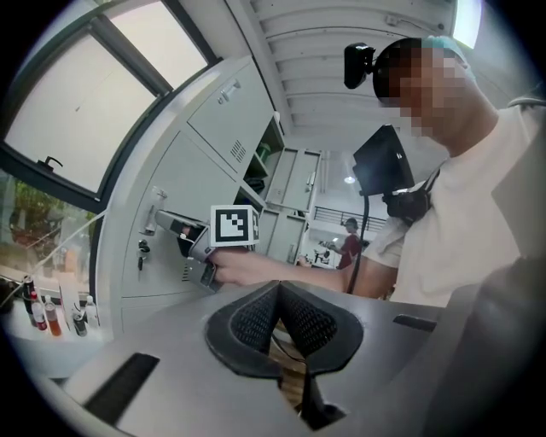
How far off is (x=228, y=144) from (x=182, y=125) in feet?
0.56

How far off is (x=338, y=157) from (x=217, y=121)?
5295 mm

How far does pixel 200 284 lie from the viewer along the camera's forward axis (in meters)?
0.19

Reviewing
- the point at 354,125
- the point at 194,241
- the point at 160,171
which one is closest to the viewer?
the point at 194,241

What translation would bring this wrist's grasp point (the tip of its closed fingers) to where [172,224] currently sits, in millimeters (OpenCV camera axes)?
(-184, -42, 75)

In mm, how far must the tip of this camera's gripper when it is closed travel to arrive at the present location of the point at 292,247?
568

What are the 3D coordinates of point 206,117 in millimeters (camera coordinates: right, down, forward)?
(-200, -288, 285)

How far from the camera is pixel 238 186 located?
49.5 cm

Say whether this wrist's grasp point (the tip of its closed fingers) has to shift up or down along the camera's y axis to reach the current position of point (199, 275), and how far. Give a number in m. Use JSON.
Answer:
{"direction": "down", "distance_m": 0.045}

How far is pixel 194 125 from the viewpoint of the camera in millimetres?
266

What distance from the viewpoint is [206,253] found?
7.09 inches

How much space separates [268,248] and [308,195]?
0.37m

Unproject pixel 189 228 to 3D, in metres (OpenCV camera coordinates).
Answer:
(-0.144, 0.017, 0.191)

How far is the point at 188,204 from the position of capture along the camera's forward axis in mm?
315

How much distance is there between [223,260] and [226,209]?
3.36 inches

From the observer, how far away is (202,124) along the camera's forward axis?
0.28 meters

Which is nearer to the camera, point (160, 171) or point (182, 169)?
point (160, 171)

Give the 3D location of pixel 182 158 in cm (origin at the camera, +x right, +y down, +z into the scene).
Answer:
(-23.7, -15.3, 26.8)

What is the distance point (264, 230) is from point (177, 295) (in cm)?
49.9

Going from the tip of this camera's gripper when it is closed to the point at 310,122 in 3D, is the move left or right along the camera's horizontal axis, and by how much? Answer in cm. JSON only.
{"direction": "right", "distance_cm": 47.4}

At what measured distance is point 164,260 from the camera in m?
0.27

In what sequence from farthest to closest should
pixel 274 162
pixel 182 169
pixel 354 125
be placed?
pixel 354 125 > pixel 274 162 > pixel 182 169

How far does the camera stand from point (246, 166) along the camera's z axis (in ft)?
1.67

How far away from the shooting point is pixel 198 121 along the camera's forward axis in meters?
0.27

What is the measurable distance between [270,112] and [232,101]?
29.0 cm

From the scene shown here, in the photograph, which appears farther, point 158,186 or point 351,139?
point 351,139

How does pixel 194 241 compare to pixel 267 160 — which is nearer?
pixel 194 241
